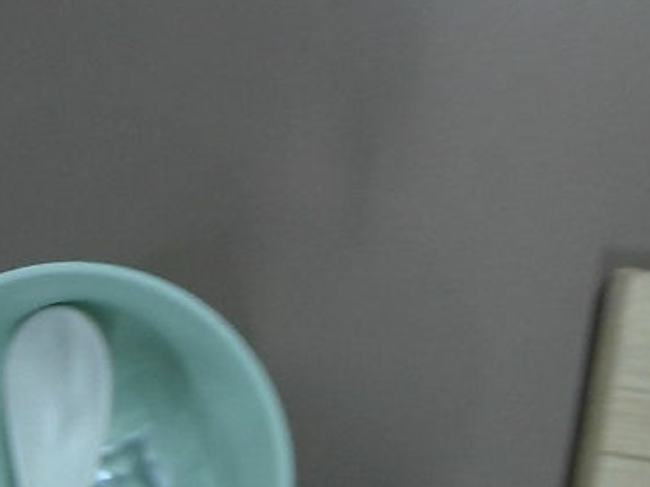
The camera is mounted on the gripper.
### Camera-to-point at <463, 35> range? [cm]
around 29.7 cm

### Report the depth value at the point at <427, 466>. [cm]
around 30.1 cm

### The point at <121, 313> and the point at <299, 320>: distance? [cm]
around 6.4 cm

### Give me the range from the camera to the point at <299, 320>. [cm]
around 29.9 cm

